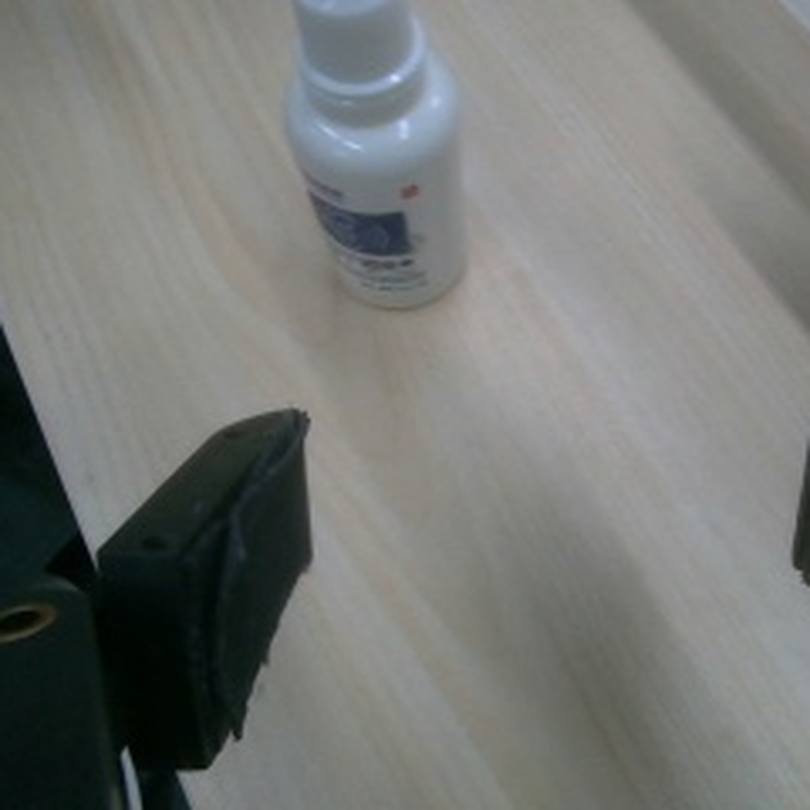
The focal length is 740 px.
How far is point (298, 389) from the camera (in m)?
0.162
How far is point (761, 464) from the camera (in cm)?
15.6
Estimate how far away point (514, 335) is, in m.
0.166
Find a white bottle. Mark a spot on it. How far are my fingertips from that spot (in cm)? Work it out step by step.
Where the fingertips would meet: pixel (542, 447), depth ≈ 11.2 cm
White bottle: pixel (372, 113), depth ≈ 11.8 cm
Ahead = object depth − fingertip depth = 11.8 − 11.2 = 0.6 cm
Right of the fingertips ≈ -2.7 cm
Down from the fingertips ≈ -5.4 cm
Straight-line distance = √(ahead² + right² + down²) = √(0.6² + (-2.7)² + (-5.4)²) = 6.1 cm
